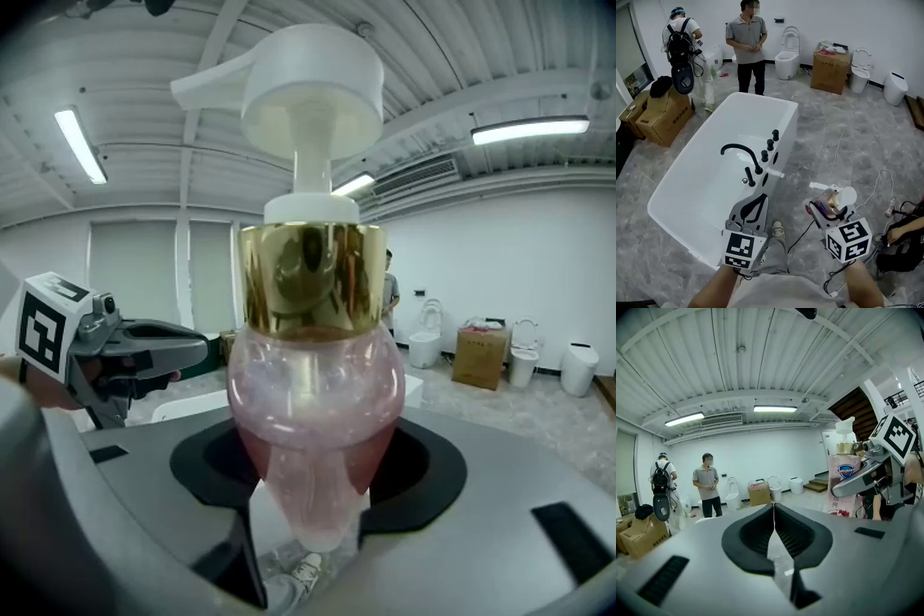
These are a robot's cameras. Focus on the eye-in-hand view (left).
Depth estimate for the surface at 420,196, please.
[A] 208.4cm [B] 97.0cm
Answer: A
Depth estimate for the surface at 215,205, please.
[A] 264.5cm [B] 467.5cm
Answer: A
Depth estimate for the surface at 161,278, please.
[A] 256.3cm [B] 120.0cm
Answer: A
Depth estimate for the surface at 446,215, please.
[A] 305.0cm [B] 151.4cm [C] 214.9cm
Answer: C
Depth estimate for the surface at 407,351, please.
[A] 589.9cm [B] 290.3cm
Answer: B
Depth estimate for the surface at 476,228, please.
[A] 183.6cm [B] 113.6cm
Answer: A
